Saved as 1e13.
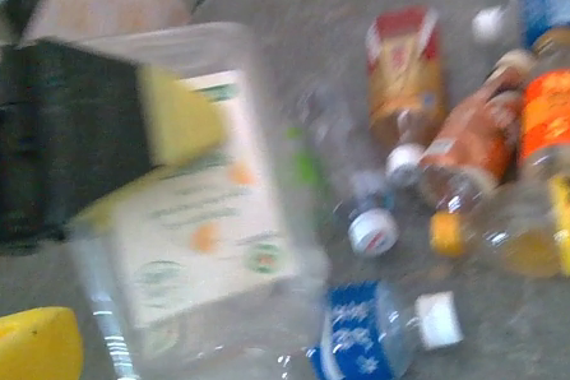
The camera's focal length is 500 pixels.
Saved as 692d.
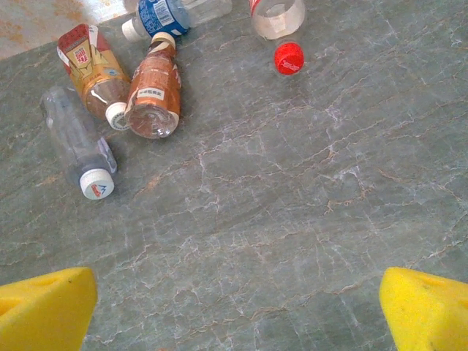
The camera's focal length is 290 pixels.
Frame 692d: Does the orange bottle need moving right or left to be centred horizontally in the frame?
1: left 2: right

2

